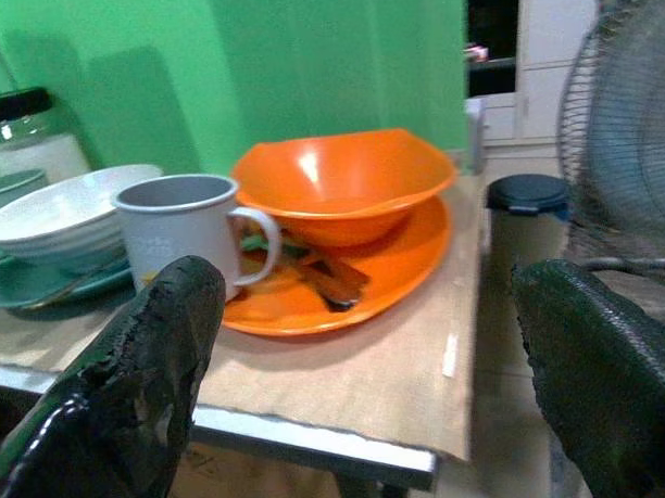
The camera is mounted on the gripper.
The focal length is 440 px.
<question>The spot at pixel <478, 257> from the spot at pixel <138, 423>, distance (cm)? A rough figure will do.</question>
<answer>29 cm</answer>
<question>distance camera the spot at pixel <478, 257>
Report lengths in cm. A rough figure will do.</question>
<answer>32 cm</answer>
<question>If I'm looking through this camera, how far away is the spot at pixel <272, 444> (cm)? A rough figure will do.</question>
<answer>22 cm</answer>
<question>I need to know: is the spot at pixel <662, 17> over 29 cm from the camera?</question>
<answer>yes</answer>
